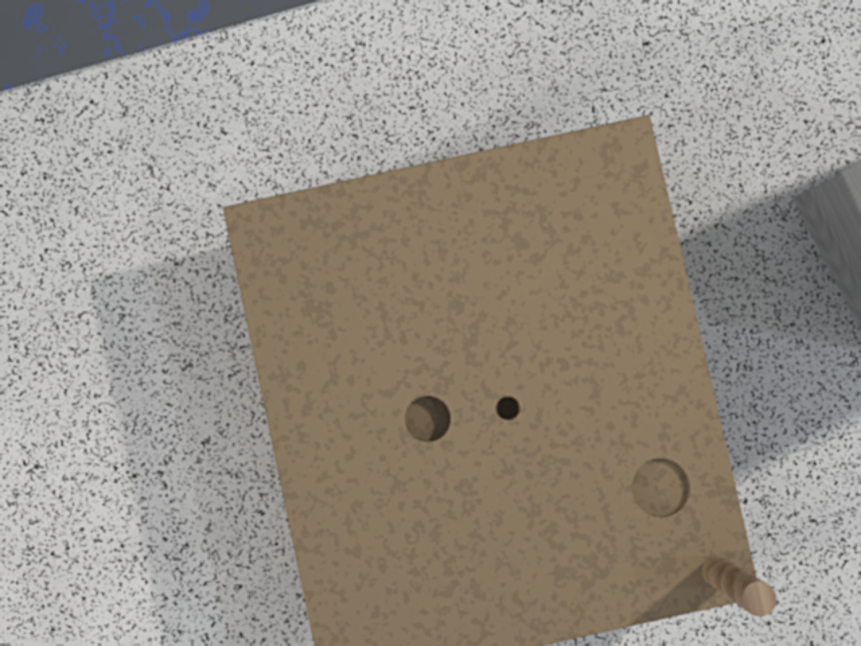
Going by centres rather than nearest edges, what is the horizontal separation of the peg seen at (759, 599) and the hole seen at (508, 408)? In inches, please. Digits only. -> 3
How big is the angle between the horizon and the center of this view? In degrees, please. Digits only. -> 87
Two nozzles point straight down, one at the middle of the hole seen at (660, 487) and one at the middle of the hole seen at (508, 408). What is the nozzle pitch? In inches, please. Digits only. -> 2
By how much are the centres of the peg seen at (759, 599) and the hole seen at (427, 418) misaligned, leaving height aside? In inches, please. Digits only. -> 4
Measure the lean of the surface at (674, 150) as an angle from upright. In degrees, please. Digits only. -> 90
